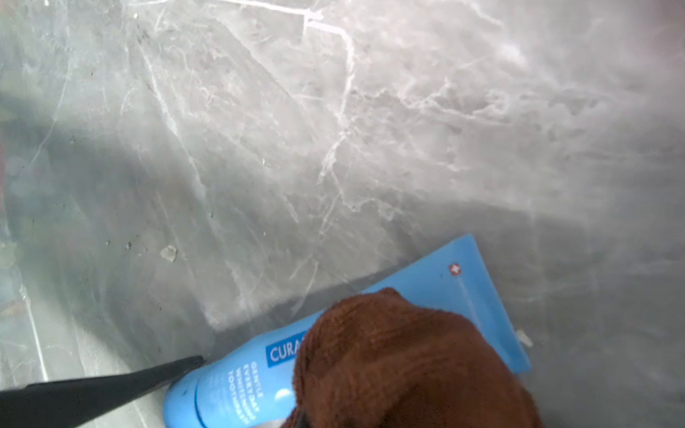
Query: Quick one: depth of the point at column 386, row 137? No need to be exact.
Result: 5 inches
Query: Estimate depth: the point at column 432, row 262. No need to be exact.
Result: 5 inches
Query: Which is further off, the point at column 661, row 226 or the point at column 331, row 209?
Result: the point at column 331, row 209
